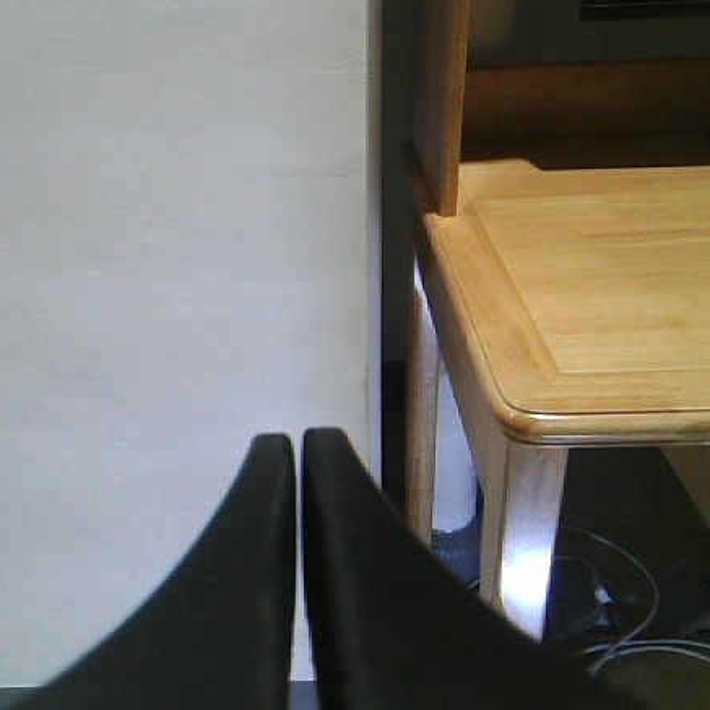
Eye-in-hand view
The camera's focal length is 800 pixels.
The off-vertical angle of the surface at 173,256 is 1 degree.
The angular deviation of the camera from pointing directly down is 57 degrees.
